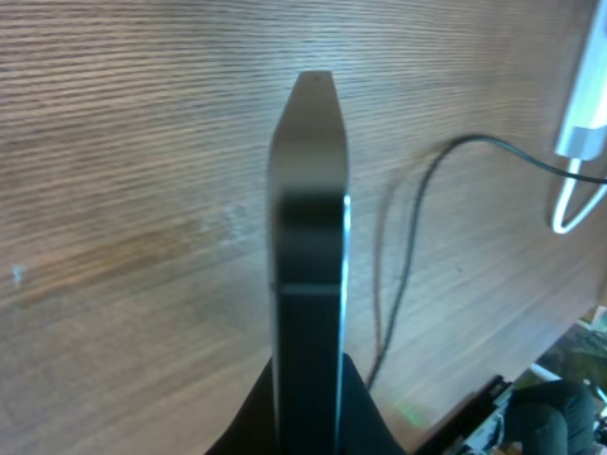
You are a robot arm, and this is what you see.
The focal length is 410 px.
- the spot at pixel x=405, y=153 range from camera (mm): 248
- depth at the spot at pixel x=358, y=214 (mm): 243
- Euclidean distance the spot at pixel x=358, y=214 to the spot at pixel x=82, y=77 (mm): 156
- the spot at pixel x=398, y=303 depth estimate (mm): 310
